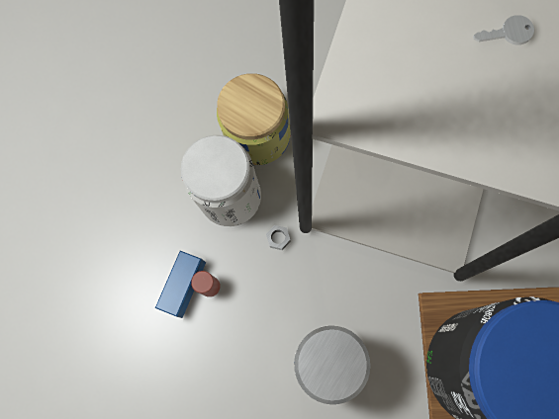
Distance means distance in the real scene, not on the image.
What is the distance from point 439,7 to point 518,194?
0.471ft

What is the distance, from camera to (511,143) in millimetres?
389

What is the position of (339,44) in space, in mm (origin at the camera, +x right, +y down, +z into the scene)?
(42, -115, 412)

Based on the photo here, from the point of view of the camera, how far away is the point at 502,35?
40.4 centimetres

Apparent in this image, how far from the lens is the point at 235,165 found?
0.606 meters

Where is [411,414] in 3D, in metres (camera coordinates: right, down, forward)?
(0.147, 0.229, 0.660)

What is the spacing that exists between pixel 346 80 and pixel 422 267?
35.3 cm

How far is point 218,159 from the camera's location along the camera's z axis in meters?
0.608

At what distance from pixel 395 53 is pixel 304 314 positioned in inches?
14.53

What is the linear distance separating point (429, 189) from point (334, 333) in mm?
234

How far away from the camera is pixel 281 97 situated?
0.646m

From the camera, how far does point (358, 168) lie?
0.720 metres

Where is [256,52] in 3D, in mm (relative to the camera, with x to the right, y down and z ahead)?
(-30, -205, 771)

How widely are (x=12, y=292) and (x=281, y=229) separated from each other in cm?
33.0

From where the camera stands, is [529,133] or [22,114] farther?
[22,114]

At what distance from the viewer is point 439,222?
2.296ft

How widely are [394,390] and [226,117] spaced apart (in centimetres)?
35.9

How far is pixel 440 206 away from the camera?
70.5 cm

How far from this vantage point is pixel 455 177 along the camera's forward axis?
0.388 m
